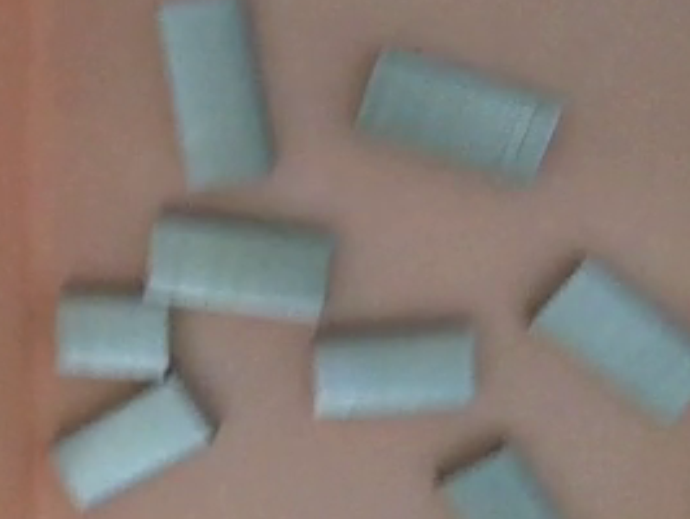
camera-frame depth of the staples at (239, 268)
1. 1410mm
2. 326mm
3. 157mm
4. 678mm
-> 3
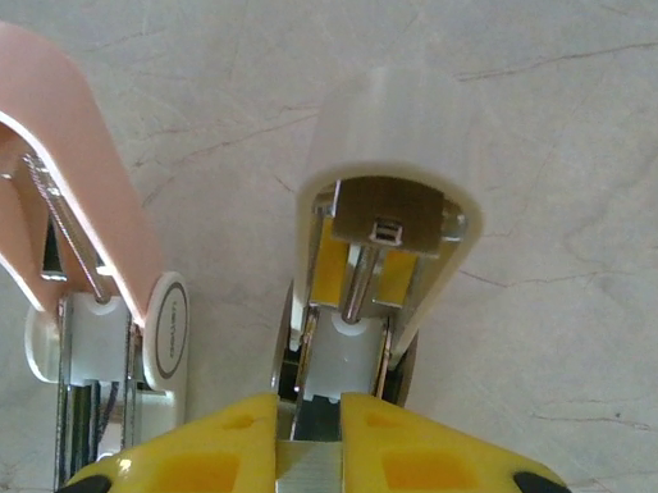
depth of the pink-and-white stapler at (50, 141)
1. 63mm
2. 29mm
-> 1
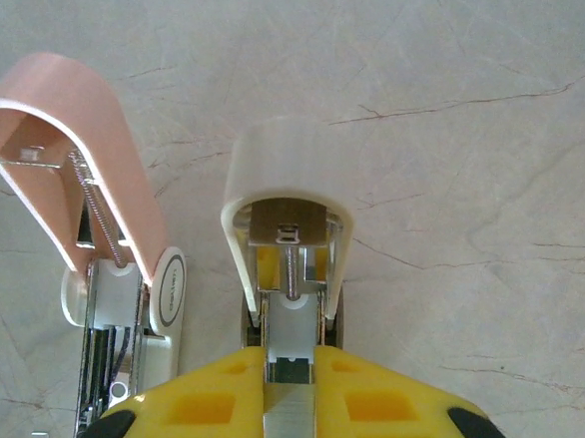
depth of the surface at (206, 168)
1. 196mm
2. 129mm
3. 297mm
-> 2
